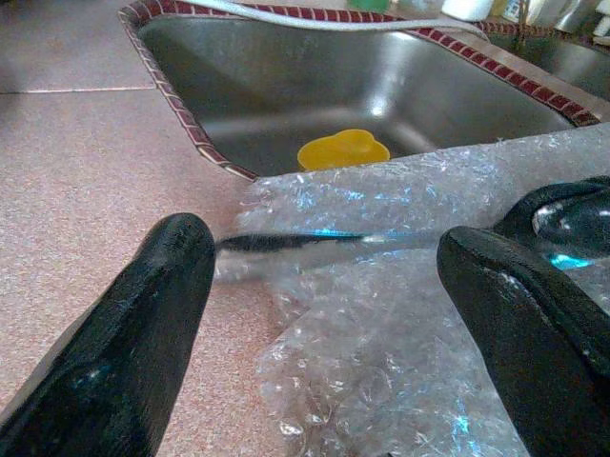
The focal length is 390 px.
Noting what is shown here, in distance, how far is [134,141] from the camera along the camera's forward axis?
0.208 m

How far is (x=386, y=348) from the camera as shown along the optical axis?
0.124 meters

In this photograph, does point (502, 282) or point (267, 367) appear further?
point (267, 367)

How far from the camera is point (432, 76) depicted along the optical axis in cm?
55.2

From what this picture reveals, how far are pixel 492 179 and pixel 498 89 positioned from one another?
352 millimetres

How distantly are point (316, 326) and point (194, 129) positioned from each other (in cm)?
15.6

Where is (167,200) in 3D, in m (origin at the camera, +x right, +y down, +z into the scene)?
(-0.068, -0.015, 0.181)

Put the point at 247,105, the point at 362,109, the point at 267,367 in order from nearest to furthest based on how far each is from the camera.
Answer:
the point at 267,367
the point at 247,105
the point at 362,109

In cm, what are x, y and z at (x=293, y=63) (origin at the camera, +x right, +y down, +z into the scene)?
(-2.3, -21.7, 49.2)

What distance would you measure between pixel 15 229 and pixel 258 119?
1.292 ft

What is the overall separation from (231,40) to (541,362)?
0.456 m

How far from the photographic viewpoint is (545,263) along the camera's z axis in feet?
0.253

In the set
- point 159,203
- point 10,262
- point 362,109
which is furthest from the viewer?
point 362,109

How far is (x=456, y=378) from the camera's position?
12.4 cm

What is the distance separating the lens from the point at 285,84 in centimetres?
50.7

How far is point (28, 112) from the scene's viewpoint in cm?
20.6

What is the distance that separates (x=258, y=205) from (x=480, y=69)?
1.553 ft

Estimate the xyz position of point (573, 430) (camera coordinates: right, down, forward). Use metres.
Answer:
(0.041, 0.031, 0.060)

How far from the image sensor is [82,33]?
11.30 inches

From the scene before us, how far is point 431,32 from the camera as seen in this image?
541 mm

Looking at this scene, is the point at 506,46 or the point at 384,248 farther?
the point at 506,46

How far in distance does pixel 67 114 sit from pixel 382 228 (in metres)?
0.185

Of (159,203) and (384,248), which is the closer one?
(384,248)
